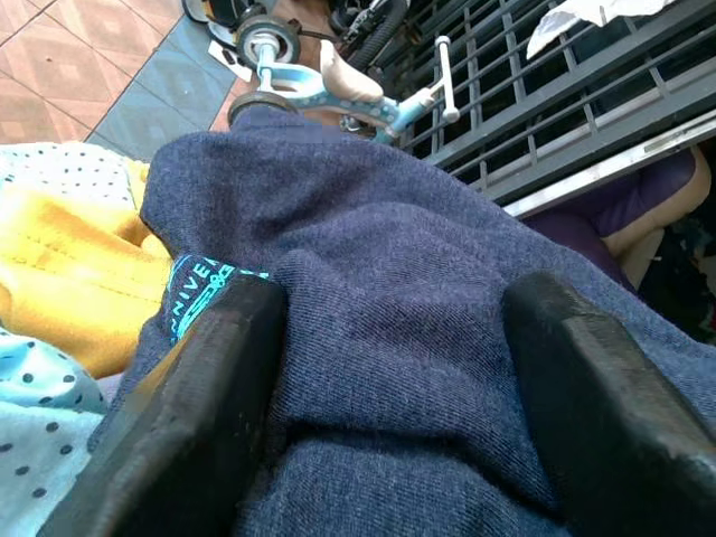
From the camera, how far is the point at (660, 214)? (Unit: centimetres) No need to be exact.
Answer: 130 cm.
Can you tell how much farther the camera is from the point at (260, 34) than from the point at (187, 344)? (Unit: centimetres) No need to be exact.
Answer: 115 cm.
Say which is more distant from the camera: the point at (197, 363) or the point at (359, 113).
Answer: The point at (359, 113).
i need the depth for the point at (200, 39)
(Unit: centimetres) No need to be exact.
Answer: 120 cm.
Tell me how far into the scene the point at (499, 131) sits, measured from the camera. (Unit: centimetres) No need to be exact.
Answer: 116 cm.
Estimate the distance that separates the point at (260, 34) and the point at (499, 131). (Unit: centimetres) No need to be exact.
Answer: 69 cm.
